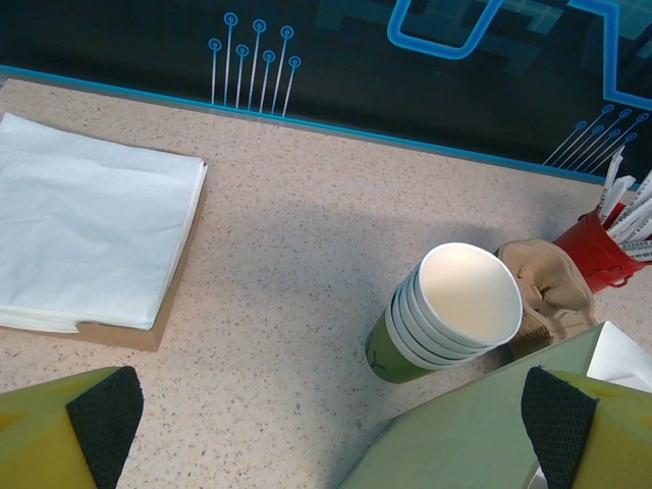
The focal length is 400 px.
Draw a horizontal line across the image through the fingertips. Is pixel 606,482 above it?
No.
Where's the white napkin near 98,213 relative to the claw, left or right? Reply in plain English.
Left, as far as I can tell.
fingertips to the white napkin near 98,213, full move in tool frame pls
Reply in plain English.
You'd move 22.8 cm to the left, 7.5 cm down and 28.4 cm forward.
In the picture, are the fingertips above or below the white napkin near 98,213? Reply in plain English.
The fingertips appear below the white napkin near 98,213 in the picture.
